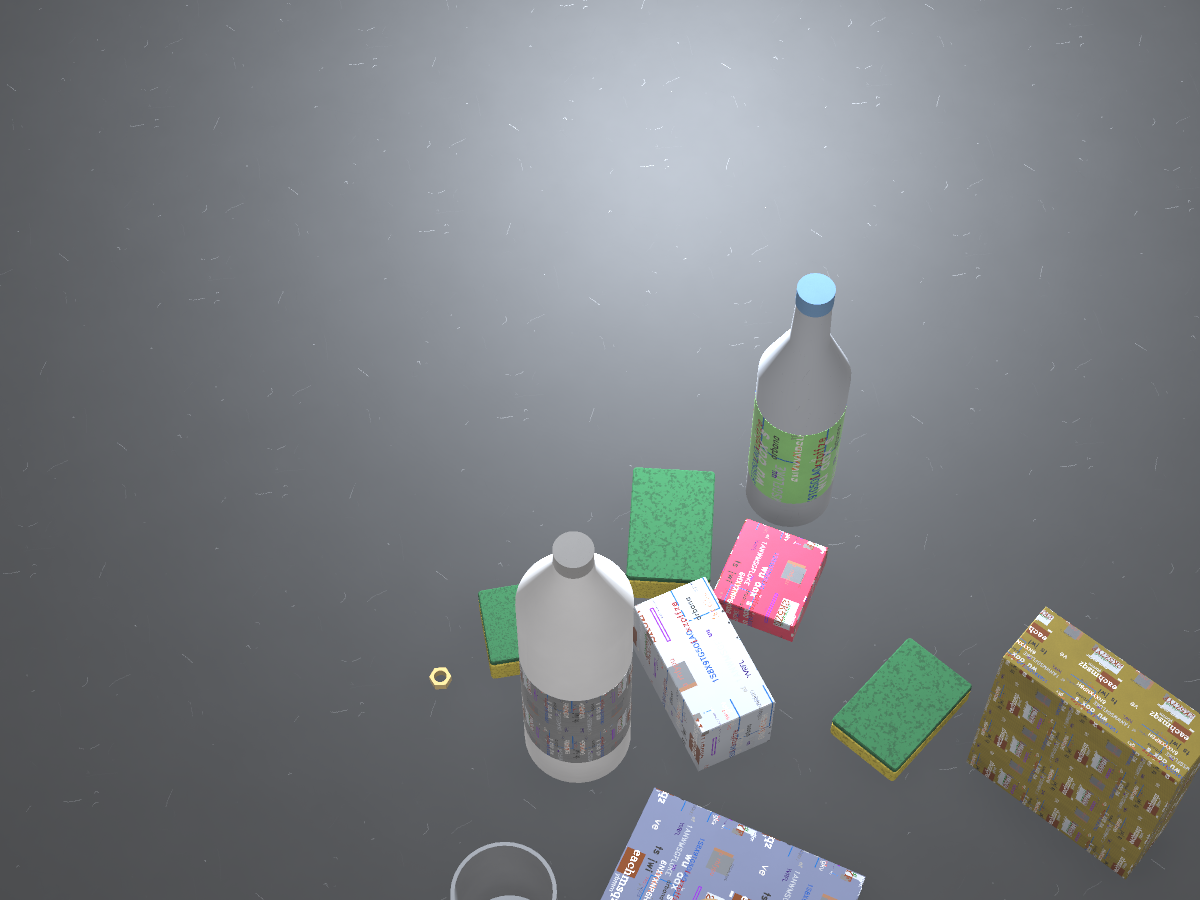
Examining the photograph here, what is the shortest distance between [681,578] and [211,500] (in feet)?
1.399

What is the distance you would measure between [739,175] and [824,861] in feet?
2.346

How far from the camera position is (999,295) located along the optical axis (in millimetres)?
2049

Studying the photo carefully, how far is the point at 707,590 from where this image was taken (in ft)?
5.901

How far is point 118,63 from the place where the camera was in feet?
7.231

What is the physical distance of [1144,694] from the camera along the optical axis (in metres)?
1.618

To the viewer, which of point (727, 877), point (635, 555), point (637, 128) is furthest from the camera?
point (637, 128)

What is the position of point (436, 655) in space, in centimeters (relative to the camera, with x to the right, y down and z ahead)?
(-13.9, 17.4, 185.0)

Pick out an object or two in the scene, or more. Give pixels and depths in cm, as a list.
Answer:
- bottle (575, 660): 159.8 cm

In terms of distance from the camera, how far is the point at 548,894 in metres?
1.678

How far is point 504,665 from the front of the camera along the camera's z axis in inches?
71.59

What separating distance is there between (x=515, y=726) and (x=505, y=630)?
0.263 ft

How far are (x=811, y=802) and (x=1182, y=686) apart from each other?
33.4cm

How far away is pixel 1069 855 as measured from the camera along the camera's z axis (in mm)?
1754

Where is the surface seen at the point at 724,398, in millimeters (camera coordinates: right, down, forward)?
(113, -47, 1988)

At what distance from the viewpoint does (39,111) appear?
217.0 centimetres

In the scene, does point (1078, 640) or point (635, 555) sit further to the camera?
point (635, 555)

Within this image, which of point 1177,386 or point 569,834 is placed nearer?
point 569,834
